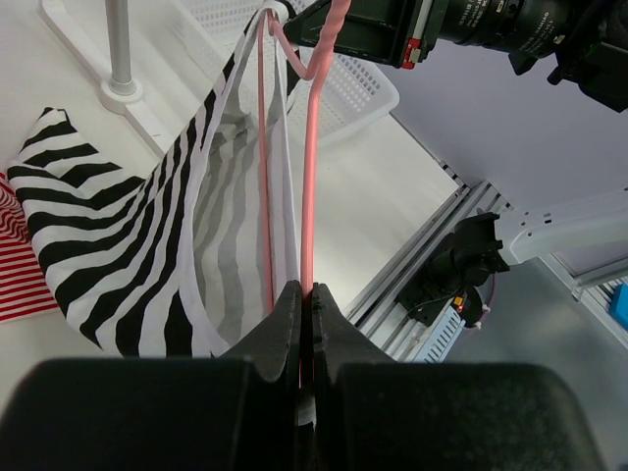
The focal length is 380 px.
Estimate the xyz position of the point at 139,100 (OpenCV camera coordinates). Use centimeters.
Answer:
(-25.9, -20.4, 56.0)

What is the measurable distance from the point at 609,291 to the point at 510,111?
1.517 feet

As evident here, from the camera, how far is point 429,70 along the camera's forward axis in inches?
31.08

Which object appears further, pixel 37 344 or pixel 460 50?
pixel 460 50

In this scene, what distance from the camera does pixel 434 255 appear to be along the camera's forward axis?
0.656 metres

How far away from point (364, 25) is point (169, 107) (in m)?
0.425

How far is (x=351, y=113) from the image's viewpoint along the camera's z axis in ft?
2.417

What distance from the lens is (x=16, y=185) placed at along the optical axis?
0.429 metres

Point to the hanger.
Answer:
(310, 177)

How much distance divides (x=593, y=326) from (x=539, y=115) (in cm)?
43.7

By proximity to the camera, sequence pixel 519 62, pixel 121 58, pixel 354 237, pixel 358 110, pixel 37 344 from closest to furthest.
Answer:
pixel 519 62, pixel 37 344, pixel 121 58, pixel 354 237, pixel 358 110

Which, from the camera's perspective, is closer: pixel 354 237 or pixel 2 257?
pixel 2 257

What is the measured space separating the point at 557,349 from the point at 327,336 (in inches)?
30.53

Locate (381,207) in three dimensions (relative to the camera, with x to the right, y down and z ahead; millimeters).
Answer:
(117, -56, 685)

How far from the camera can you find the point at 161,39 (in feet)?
2.150

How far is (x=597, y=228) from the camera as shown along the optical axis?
0.443m

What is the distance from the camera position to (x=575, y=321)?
75.3cm

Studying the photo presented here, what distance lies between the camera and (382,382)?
0.034 meters
